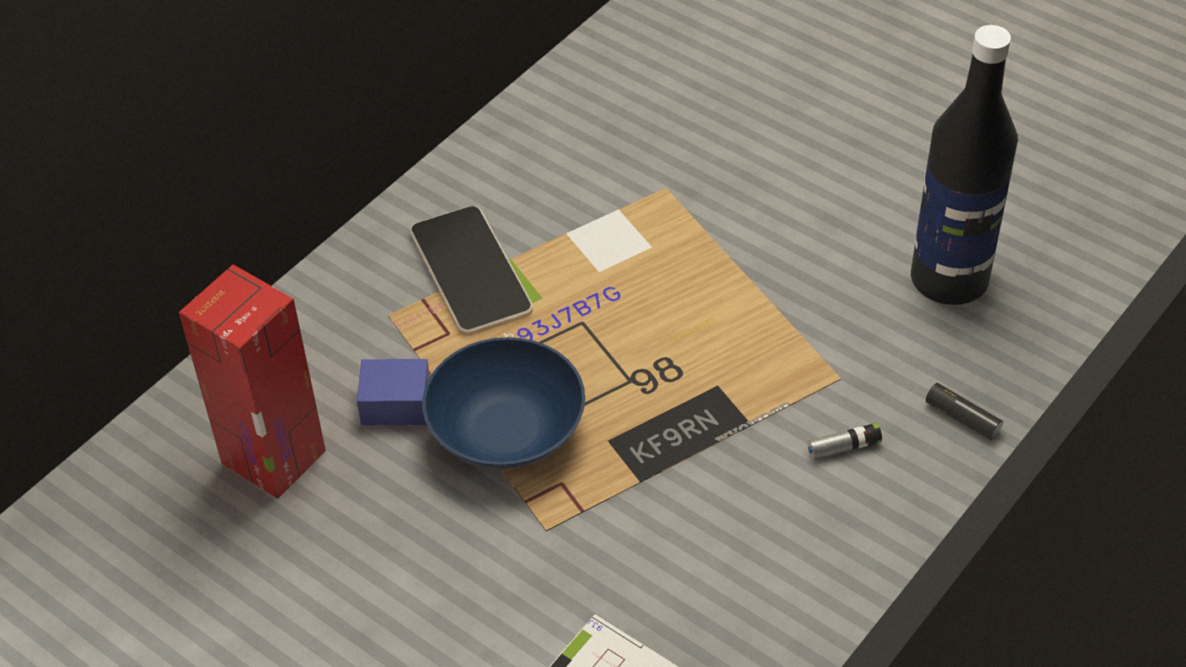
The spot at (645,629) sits 159 centimeters from the camera.
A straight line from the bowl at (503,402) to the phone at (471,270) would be 17 centimeters long.
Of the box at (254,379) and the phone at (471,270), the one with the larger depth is the phone.
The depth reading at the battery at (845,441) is 169 centimeters.
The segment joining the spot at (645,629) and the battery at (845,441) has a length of 26 centimeters.
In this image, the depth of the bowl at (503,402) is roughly 174 centimeters.
